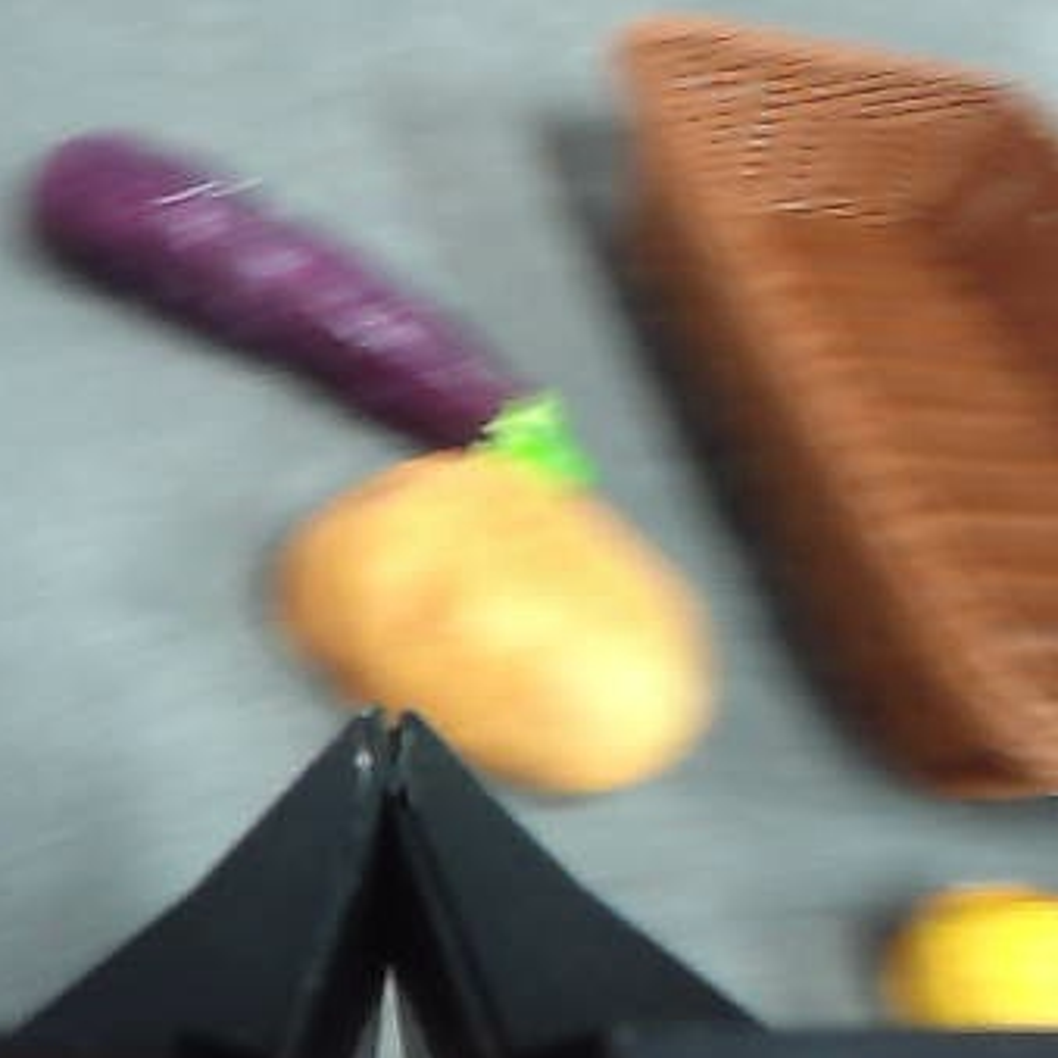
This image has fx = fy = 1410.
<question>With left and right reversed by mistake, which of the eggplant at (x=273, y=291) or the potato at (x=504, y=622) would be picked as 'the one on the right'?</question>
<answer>The eggplant</answer>
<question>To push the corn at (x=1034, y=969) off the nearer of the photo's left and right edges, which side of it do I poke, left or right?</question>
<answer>Left</answer>
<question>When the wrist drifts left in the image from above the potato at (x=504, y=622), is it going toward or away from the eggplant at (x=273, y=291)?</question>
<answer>Toward</answer>
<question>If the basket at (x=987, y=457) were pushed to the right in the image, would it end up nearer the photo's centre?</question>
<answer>No</answer>
